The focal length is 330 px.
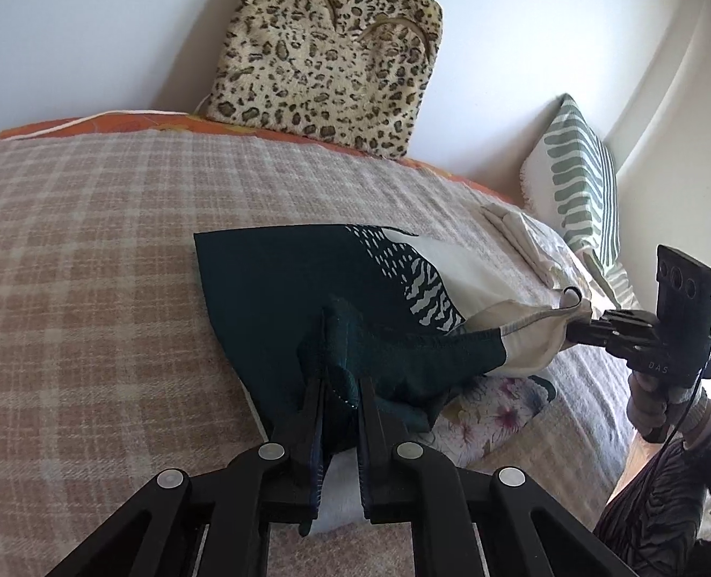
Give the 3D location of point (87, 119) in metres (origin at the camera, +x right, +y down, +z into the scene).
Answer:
(-0.344, -0.227, 0.282)

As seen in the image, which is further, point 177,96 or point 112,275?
point 177,96

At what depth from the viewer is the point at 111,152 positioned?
9.95 inches

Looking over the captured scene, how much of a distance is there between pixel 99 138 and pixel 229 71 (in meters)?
0.20

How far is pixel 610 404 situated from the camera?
0.32 metres

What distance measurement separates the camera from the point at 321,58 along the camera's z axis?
0.42m

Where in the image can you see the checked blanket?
(51,268)

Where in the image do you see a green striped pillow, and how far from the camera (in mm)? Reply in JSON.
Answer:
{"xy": [582, 187], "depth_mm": 771}

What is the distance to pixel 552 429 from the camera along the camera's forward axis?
23.4cm

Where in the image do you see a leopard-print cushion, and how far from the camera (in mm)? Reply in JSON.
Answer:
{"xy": [325, 48], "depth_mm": 412}

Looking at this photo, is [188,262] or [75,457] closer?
[75,457]

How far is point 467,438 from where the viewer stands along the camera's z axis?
19.3 cm

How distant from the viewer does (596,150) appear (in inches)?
35.93

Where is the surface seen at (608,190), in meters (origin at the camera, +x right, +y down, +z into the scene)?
(1.002, -0.393, 0.985)

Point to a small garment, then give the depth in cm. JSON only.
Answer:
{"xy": [292, 289], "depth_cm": 19.1}

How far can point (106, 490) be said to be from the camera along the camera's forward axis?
92mm

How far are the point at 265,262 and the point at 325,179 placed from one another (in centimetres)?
20.6

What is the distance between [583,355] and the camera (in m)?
0.37

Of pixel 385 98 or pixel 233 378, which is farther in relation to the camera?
pixel 385 98

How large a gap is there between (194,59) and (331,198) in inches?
14.20

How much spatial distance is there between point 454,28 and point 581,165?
0.56m
